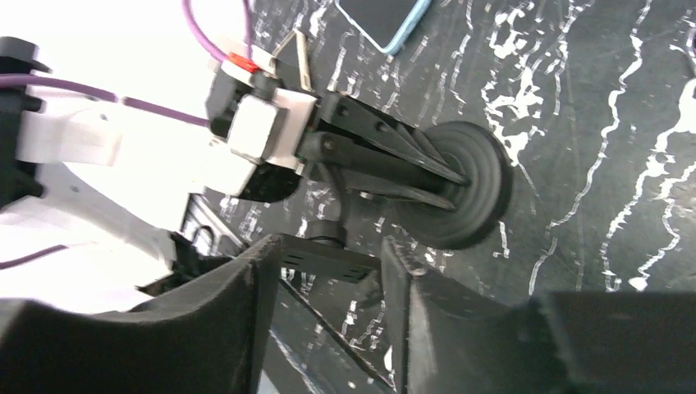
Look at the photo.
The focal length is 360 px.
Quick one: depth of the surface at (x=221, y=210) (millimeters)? 679 mm
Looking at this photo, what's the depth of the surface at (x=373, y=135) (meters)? 0.273 m
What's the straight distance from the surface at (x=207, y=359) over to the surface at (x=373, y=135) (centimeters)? 22.6 cm
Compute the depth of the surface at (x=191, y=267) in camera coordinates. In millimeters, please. 484 mm
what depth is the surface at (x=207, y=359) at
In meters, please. 0.066 m
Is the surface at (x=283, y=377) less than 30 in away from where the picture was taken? Yep
